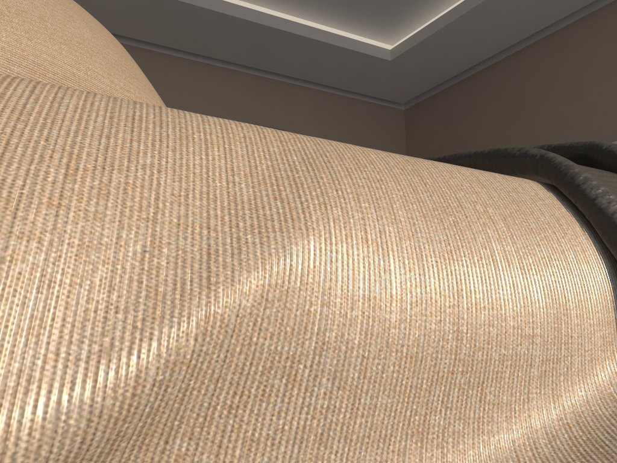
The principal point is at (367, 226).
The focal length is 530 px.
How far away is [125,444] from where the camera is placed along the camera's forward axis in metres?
0.20

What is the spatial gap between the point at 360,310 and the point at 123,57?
2.05 ft

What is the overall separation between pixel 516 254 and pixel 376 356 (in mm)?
130

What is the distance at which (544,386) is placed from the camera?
0.32 m

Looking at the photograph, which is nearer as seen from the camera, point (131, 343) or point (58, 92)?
point (131, 343)

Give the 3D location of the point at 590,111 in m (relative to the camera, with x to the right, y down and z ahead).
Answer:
(1.40, -0.71, 3.30)

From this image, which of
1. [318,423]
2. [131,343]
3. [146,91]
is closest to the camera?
[131,343]

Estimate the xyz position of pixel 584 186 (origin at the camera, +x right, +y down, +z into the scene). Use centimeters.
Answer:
(17, -3, 41)

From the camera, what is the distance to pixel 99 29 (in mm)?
711

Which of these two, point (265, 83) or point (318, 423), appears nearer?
point (318, 423)

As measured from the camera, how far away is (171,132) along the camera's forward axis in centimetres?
27

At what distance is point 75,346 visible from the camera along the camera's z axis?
186 millimetres

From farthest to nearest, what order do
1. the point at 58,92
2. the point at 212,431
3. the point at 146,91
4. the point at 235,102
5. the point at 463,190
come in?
the point at 235,102
the point at 146,91
the point at 463,190
the point at 58,92
the point at 212,431

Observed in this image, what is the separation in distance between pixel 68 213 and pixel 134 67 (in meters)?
0.60

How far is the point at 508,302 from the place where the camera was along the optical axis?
1.04 feet

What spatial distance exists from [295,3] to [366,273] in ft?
11.9

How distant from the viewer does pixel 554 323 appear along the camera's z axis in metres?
0.33

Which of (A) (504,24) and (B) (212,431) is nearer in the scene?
(B) (212,431)

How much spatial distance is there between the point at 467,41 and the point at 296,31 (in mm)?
1177

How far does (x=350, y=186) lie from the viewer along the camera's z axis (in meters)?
0.30

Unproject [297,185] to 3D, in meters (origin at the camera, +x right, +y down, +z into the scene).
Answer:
(-0.04, -0.02, 0.28)

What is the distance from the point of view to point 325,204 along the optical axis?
0.90 ft

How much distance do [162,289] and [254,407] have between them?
0.22ft
